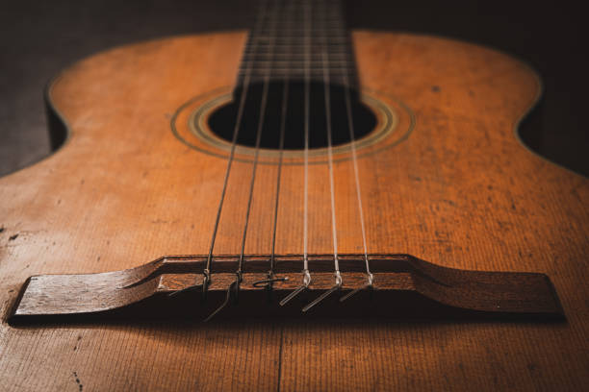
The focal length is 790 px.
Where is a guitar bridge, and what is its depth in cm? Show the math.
Location: (255, 297)
Edge pixels: (20, 293), (551, 289)
Apparent span = √((551 - 20)² + (293 - 289)²) = 531 px
Actual span ≈ 18.3 cm
Depth = focal length × actual span / apparent span = 790 × 18.3 / 531 = 27.2 cm
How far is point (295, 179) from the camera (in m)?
0.326
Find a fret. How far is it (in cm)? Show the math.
Location: (302, 63)
Edge pixels: (244, 66), (353, 62)
Apparent span = √((353 - 244)² + (66 - 62)²) = 109 px
Actual span ≈ 5.9 cm
Depth = focal length × actual span / apparent span = 790 × 5.9 / 109 = 42.8 cm
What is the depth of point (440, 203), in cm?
31.4
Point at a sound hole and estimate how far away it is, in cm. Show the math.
Location: (292, 117)
Edge pixels: (209, 117), (372, 115)
Apparent span = √((372 - 209)² + (117 - 115)²) = 163 px
Actual span ≈ 8.7 cm
Depth = focal length × actual span / apparent span = 790 × 8.7 / 163 = 42.2 cm
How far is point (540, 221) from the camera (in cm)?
30.5
